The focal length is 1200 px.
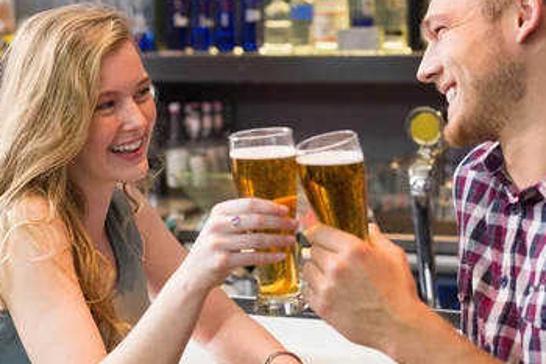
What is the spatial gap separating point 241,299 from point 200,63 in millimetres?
2055

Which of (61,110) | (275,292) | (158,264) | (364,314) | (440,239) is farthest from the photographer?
(440,239)

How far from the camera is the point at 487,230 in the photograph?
142 cm

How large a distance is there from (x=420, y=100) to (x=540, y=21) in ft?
9.43

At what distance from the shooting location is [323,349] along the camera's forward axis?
180cm

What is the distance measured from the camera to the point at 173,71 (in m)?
4.06

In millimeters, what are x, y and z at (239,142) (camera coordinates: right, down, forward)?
(-36, -42, 1296)

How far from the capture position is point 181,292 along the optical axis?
138 centimetres

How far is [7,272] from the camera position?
1560 millimetres

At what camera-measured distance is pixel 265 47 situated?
164 inches

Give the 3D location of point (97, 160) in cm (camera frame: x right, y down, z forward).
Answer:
(-24, -3, 169)

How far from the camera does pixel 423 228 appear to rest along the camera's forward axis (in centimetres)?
228

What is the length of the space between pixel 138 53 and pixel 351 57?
2132 millimetres

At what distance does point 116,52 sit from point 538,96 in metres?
0.63

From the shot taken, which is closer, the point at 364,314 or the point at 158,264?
the point at 364,314

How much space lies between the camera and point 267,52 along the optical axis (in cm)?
405

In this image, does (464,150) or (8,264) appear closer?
(8,264)

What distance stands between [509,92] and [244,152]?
1.03ft

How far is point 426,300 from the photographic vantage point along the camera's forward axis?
2.34 meters

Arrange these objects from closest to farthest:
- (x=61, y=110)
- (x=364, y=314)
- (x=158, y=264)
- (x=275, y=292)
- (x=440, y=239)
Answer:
(x=364, y=314) → (x=275, y=292) → (x=61, y=110) → (x=158, y=264) → (x=440, y=239)

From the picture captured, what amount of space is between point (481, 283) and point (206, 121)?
2.93 metres

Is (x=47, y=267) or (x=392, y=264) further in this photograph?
(x=47, y=267)

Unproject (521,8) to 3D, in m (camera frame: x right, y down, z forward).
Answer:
(0.28, -0.19, 1.32)
